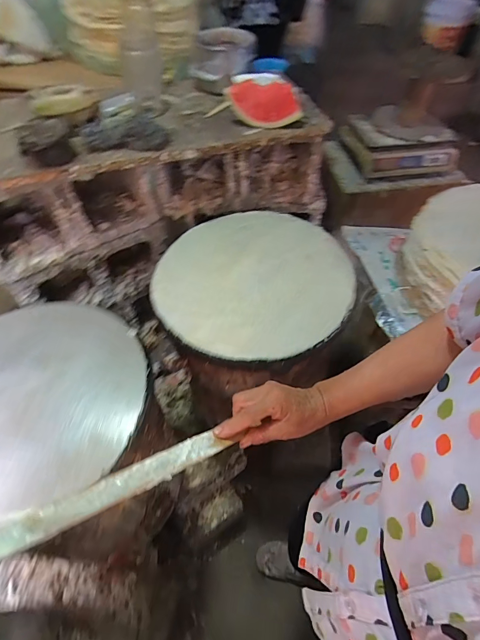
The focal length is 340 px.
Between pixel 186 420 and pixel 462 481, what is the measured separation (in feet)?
3.10

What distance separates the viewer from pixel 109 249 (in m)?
0.85

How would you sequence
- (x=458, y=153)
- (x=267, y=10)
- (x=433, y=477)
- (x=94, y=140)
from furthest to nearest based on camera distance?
(x=267, y=10) > (x=458, y=153) > (x=94, y=140) > (x=433, y=477)

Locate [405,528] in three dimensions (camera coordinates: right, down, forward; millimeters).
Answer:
(130, 164, 271)

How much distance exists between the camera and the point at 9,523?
236 mm

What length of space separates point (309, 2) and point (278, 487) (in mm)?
2722

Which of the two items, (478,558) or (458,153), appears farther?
(458,153)

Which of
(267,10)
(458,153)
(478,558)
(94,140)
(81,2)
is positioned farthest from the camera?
(267,10)

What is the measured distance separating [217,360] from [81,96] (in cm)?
62.2

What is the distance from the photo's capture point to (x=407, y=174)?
125.2 centimetres

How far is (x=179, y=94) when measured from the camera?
827 mm

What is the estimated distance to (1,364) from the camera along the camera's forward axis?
0.53 meters

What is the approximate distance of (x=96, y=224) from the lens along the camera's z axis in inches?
31.87

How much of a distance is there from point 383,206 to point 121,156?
1.04 m

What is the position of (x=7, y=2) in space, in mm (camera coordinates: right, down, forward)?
(-582, -794, 860)

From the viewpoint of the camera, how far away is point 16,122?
72.1 cm

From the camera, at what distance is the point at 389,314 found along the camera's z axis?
0.79 m

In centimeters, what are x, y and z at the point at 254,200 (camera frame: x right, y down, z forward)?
(3.8, -31.3, 89.6)

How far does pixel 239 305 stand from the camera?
0.62 metres

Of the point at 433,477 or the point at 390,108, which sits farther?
the point at 390,108

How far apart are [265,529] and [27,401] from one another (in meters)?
0.91

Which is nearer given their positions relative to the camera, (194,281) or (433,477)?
(433,477)

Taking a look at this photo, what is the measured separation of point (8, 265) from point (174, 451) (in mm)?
618
